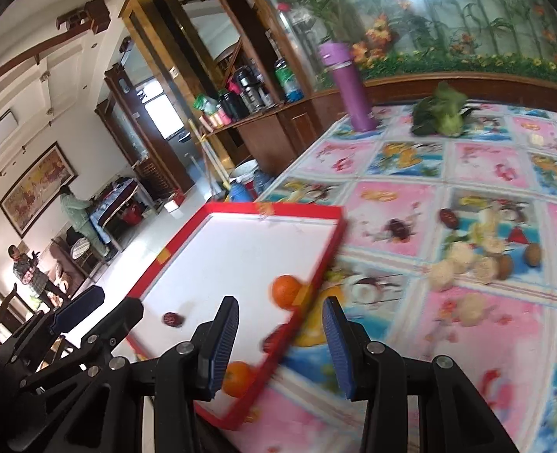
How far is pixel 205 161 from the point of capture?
221.2 cm

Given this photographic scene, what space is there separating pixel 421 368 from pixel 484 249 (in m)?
0.176

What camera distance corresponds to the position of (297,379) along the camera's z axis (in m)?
0.168

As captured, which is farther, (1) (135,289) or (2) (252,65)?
(2) (252,65)

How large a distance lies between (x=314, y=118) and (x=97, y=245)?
3.438 m

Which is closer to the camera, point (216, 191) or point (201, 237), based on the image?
point (201, 237)

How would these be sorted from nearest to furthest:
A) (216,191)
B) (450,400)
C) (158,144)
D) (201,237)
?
(450,400), (201,237), (216,191), (158,144)

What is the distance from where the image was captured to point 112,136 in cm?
377.2

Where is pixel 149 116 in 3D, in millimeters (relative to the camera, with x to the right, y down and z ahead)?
(-1974, -1725, 3030)

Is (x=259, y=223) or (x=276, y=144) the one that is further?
(x=276, y=144)

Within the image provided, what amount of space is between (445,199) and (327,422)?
0.271 metres

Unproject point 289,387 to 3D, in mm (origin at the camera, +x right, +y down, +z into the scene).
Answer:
(9, 131, 164)

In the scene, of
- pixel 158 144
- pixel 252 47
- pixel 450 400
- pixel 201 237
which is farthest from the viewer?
pixel 158 144

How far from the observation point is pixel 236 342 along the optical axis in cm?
21.3

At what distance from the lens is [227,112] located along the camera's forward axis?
161.4 centimetres

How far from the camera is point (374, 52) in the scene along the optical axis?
0.972 m

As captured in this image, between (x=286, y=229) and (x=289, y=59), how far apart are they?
1382mm

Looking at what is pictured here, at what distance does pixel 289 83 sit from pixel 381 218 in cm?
138.8

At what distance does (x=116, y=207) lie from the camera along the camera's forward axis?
296.7 cm

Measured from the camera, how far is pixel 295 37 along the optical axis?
115.7 cm

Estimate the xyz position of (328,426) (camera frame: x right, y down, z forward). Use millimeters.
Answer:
(36, 143, 126)

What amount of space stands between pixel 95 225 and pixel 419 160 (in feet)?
12.572

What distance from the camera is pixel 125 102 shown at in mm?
2698
